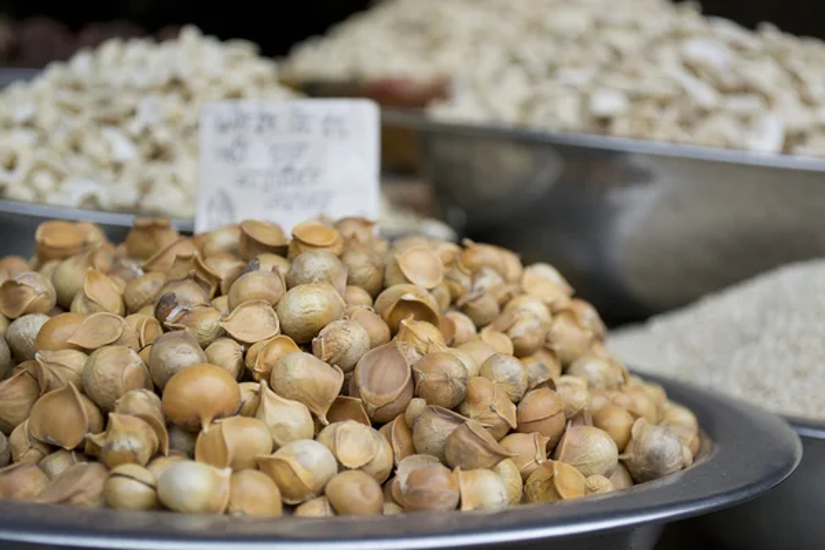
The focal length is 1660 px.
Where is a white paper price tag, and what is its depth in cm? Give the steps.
Pixel: (288, 161)
Opposite edges: (200, 169), (378, 151)
Size in the image = √((378 − 200)² + (169 − 151)²) = 179 px
True size ≈ 9.3 cm
Distance from the camera = focal length × true size / size in the image = 1660 × 9.3 / 179 = 86.2 cm
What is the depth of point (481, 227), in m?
1.137
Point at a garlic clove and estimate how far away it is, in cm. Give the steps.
Pixel: (382, 382)
Opposite edges: (382, 345), (384, 421)
Size in the image = √((384 − 382)² + (421 − 345)²) = 76 px
True size ≈ 2.8 cm
Distance from the camera = focal length × true size / size in the image = 1660 × 2.8 / 76 = 61.2 cm
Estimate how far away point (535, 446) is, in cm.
61.6
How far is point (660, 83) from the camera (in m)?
1.130
